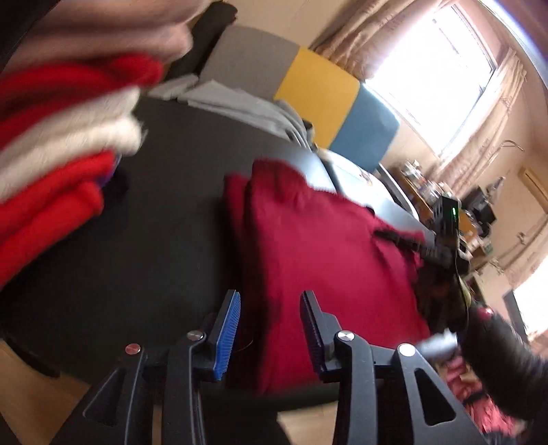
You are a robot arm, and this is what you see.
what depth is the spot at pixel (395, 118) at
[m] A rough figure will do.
The spot at pixel (395, 118) sits about 0.96 m away.

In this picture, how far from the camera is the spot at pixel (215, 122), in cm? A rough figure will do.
40 cm from the camera.

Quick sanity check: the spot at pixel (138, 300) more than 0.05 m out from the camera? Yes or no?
Yes

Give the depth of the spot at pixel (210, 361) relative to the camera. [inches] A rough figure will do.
About 3 in from the camera.

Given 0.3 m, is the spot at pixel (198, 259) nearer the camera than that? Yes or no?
Yes

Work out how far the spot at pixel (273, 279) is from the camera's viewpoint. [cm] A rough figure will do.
It's roughly 16 cm from the lens.

